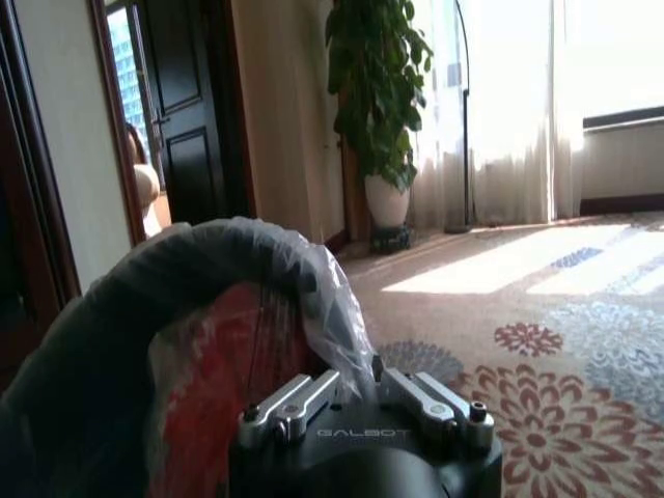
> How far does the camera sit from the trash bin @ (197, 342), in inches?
about 7.6 in
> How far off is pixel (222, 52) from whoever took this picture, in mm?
about 2238 mm
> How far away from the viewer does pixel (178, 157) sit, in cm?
about 258.2 cm
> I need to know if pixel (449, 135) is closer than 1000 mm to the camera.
no
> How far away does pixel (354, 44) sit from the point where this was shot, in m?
about 2.093 m
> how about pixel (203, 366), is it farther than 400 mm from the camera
no
